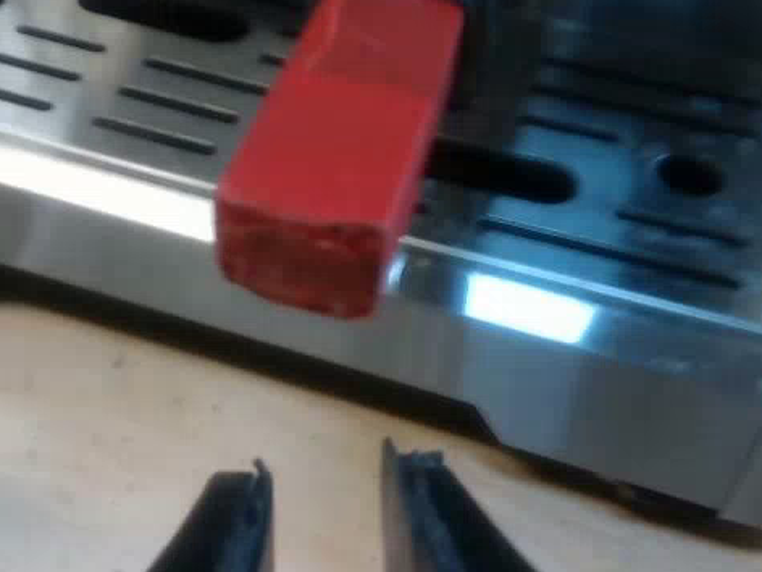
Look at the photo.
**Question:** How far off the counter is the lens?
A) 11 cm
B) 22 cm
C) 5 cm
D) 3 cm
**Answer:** B

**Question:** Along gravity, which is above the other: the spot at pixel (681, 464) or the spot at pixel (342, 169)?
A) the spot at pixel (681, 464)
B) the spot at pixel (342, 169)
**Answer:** B

